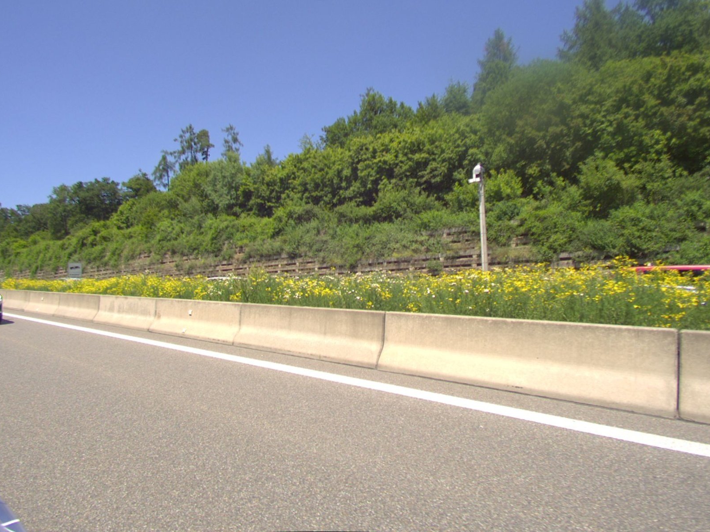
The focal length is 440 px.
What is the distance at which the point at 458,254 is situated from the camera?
101 ft

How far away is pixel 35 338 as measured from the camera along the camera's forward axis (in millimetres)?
10215

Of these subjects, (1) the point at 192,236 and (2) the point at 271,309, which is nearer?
(2) the point at 271,309

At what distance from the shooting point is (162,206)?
2732 inches

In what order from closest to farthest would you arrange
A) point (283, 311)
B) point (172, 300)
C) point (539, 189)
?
1. point (283, 311)
2. point (172, 300)
3. point (539, 189)

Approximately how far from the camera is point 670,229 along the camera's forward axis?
24109mm

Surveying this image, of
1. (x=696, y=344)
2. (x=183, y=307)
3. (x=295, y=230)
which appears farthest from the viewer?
(x=295, y=230)

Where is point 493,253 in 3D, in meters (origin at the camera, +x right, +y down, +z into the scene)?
(8.88, -0.77, 29.26)

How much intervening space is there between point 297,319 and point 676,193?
25.6 metres

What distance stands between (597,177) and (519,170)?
25.6 ft

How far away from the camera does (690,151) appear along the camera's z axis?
92.5 feet

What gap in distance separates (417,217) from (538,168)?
8.90 meters

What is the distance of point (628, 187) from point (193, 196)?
49.9 m

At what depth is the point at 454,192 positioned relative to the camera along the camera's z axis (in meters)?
38.3

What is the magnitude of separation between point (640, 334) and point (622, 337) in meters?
0.17

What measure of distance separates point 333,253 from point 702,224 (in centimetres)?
2432

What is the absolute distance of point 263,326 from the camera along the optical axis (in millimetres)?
8334

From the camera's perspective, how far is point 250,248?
148 ft

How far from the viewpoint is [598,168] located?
3021cm

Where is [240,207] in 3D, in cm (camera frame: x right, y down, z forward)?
(-1487, -735, 5633)

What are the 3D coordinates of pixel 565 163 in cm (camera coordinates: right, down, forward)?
(1432, -679, 3129)

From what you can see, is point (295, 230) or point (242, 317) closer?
point (242, 317)

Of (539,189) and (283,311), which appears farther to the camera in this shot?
(539,189)
